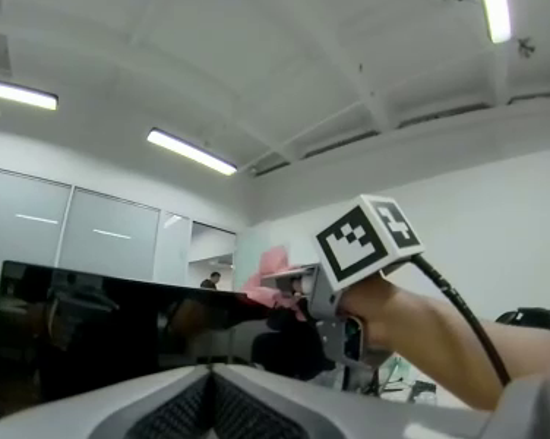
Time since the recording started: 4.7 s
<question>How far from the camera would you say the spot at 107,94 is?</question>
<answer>Roughly 220 cm from the viewpoint.</answer>
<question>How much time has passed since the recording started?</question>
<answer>4.7 seconds</answer>
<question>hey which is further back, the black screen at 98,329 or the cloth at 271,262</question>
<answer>Looks like the cloth.</answer>
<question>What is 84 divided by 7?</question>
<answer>84 divided by 7 is 12.</answer>
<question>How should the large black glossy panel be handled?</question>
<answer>Hold it by its edges and avoid pressing on or scratching its glossy surface.</answer>
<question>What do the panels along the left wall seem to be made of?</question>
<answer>They seem to be made of frosted glass set in frames.</answer>
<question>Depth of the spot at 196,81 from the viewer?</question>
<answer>About 231 cm from the camera.</answer>
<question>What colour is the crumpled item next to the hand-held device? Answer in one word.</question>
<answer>Pink</answer>
